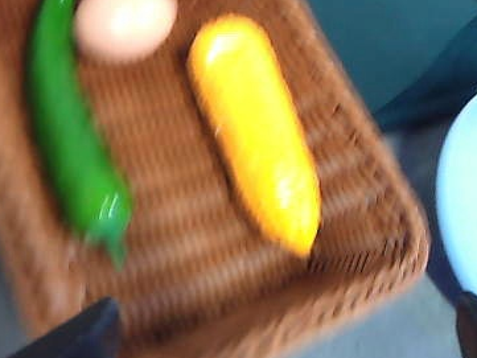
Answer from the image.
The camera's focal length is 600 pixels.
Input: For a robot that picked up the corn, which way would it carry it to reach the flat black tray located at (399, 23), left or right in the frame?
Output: Right.
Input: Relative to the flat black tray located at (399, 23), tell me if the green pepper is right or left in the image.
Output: Left.
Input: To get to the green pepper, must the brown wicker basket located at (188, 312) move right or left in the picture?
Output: Left.
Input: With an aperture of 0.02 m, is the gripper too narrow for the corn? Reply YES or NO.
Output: YES.
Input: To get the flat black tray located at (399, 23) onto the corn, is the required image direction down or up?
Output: Down.
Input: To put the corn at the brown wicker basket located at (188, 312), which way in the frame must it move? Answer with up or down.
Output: Down.
